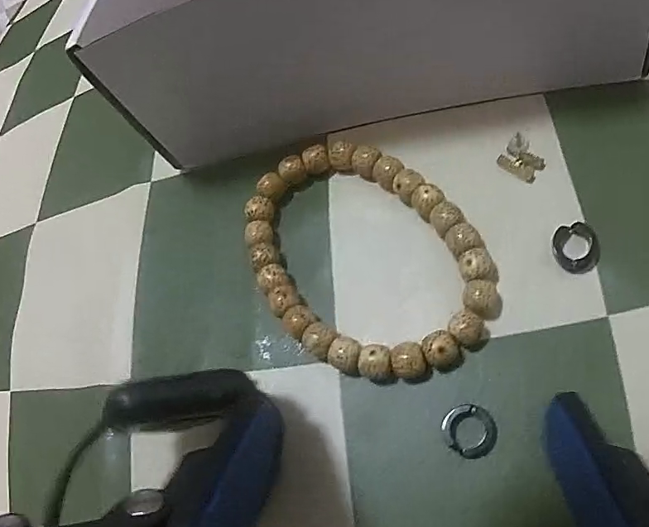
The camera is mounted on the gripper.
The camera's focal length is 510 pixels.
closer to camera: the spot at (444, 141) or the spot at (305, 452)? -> spot at (305, 452)
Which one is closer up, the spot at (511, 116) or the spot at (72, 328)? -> spot at (511, 116)
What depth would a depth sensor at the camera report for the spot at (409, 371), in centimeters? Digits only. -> 12.8
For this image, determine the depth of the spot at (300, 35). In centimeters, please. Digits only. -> 13.5
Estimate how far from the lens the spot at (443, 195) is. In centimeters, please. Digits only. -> 14.5
